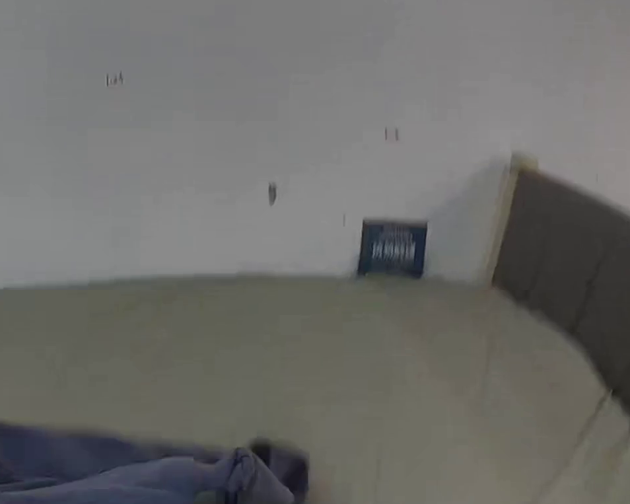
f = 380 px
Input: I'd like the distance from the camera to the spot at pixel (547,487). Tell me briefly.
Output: Around 29.1 centimeters.
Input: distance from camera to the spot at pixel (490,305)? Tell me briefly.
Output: About 58.6 centimeters.
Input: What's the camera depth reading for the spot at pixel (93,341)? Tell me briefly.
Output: Depth: 47.9 centimeters.
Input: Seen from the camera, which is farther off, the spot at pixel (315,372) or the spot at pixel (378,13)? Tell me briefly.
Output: The spot at pixel (378,13) is deeper.
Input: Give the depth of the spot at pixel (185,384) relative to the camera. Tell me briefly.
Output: It's about 41.1 centimeters away.
